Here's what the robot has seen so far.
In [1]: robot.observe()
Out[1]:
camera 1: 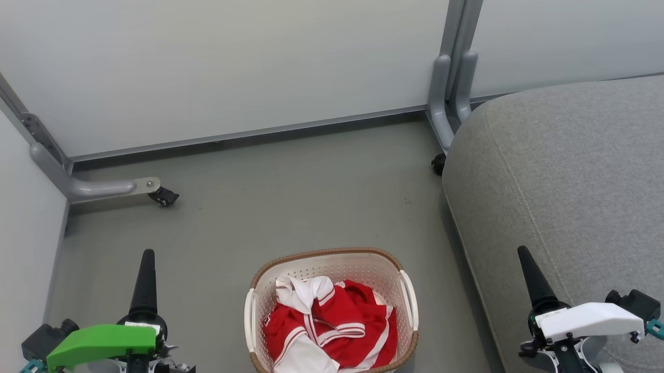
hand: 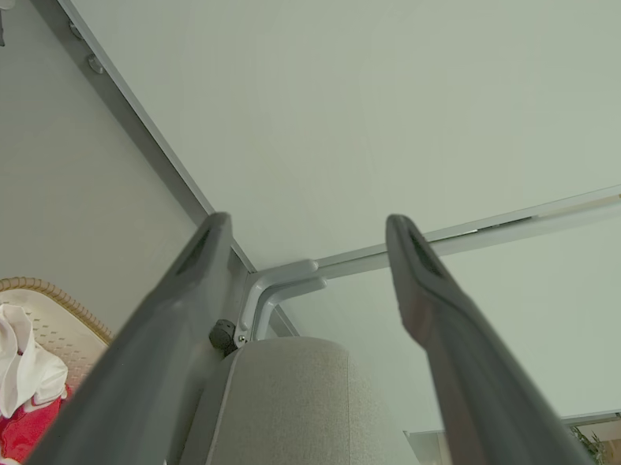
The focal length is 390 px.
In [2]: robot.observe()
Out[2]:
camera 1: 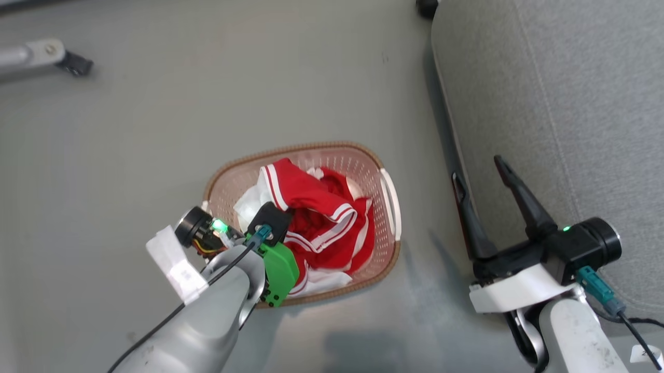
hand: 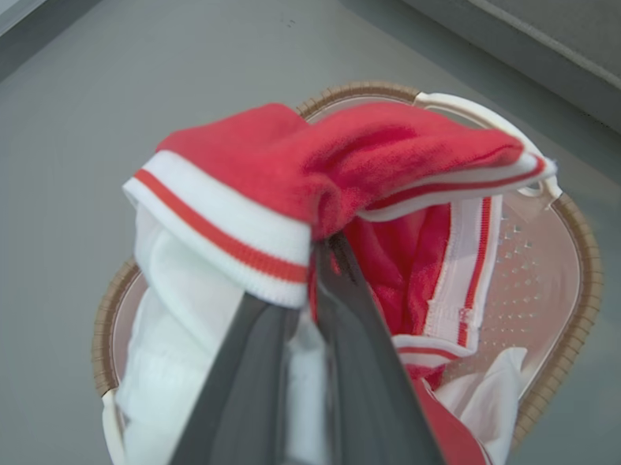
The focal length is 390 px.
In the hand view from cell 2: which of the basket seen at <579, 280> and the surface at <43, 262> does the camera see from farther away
the surface at <43, 262>
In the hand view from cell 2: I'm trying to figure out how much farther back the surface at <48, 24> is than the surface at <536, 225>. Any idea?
approximately 26.9 cm
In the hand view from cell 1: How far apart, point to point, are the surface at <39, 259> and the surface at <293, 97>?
approximately 47.4 cm
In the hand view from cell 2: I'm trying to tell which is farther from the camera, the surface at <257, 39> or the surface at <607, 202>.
the surface at <257, 39>
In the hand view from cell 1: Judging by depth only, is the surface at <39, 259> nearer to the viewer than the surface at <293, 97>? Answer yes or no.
yes
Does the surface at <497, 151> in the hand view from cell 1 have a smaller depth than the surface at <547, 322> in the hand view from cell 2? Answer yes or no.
no
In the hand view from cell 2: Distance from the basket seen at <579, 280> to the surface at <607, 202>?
approximately 21.2 cm
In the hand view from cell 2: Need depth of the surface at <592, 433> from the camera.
approximately 34.8 cm
